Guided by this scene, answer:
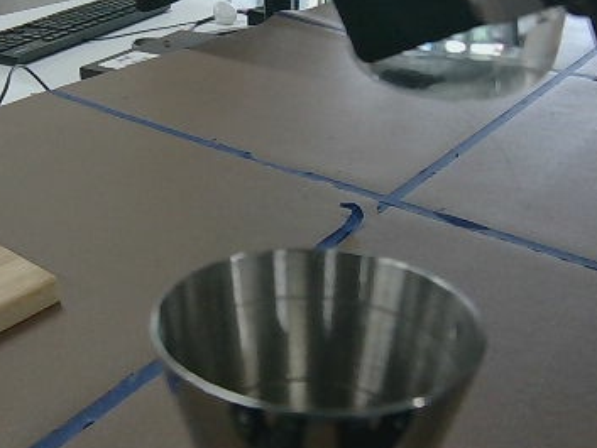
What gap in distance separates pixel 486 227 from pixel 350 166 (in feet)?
0.43

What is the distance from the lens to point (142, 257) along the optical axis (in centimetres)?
50.8

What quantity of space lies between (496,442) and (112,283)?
23.8cm

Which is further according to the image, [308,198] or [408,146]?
[408,146]

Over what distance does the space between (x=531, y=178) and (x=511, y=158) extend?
0.04 m

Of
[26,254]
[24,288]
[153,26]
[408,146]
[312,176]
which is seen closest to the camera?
[24,288]

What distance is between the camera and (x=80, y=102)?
30.18 inches

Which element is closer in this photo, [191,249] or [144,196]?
[191,249]

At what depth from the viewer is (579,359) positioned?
434 millimetres

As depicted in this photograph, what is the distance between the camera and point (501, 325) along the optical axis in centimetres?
45.9

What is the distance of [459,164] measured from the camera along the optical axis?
654mm

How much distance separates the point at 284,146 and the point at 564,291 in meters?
0.28

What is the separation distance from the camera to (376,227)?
1.823 ft

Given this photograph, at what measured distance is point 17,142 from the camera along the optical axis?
670 mm

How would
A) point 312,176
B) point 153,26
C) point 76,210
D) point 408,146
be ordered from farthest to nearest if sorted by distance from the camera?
point 153,26 → point 408,146 → point 312,176 → point 76,210

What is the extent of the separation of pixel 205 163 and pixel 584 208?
0.959 ft

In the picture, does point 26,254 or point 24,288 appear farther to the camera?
point 26,254

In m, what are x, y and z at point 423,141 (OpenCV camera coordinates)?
(0.110, -0.074, 0.701)

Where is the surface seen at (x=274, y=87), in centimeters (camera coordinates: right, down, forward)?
(-2.5, -14.5, 82.4)

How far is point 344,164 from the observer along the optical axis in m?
0.65

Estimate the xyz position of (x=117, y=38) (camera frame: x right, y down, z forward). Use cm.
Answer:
(-31.6, -32.5, 134.1)

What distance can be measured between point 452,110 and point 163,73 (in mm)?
317

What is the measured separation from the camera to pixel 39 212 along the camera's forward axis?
21.99 inches
